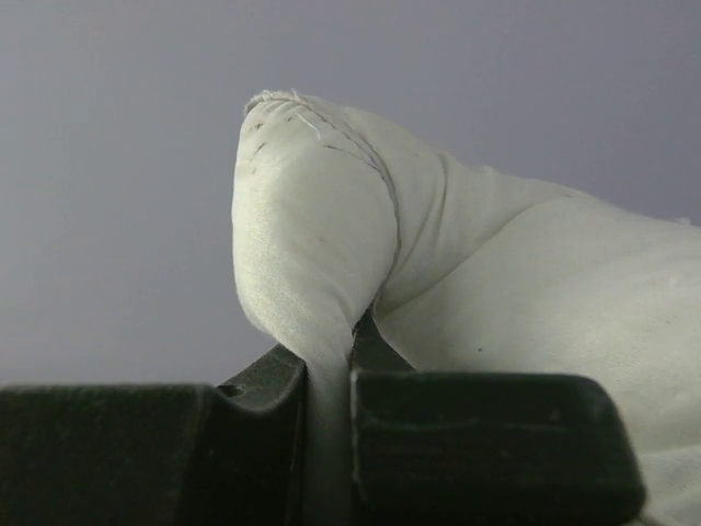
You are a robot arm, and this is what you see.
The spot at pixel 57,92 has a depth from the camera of 47 centimetres.
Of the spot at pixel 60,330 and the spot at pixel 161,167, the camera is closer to the spot at pixel 161,167.
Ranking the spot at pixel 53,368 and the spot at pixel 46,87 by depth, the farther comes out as the spot at pixel 53,368.
